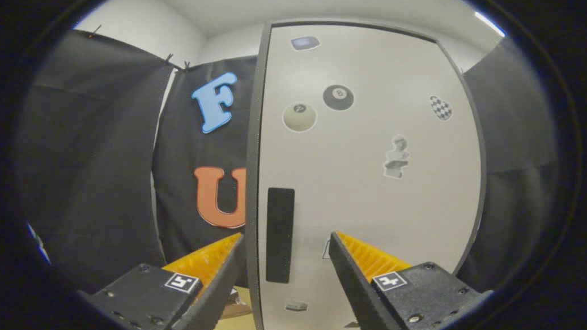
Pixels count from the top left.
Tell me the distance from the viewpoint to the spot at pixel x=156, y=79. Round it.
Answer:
0.73 meters
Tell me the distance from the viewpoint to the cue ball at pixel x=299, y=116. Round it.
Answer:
0.24 meters
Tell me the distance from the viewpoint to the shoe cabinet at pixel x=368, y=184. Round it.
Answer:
0.22 meters
